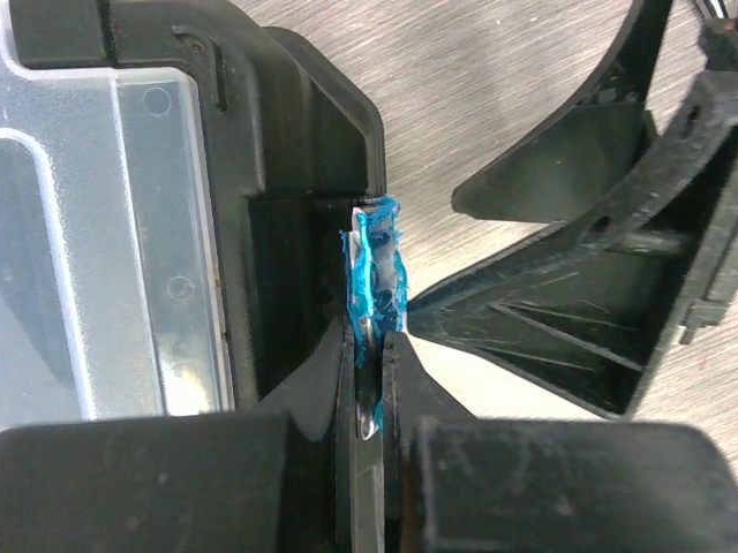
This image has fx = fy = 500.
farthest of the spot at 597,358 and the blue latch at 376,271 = spot at 597,358
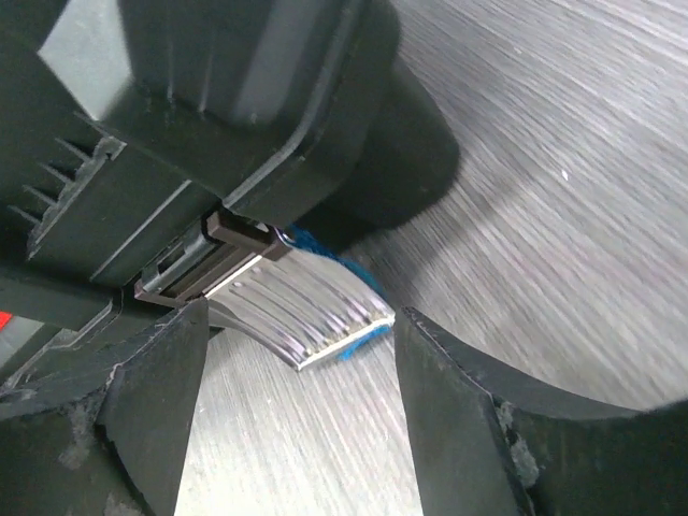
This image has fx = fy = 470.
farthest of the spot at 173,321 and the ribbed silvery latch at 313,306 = ribbed silvery latch at 313,306
